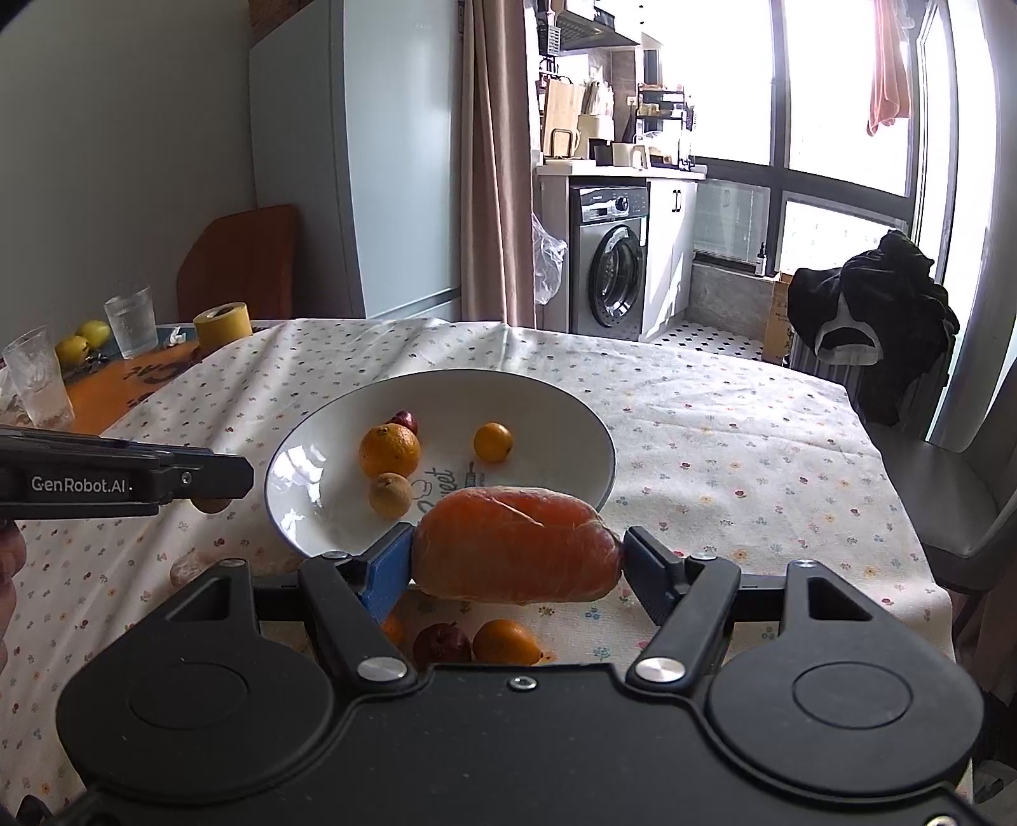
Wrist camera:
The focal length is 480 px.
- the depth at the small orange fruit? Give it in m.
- Estimated at 0.183 meters.
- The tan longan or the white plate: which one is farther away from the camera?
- The white plate is the more distant one.
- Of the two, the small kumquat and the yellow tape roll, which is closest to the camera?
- The small kumquat sits closer.
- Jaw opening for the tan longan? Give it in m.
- Approximately 0.026 meters.
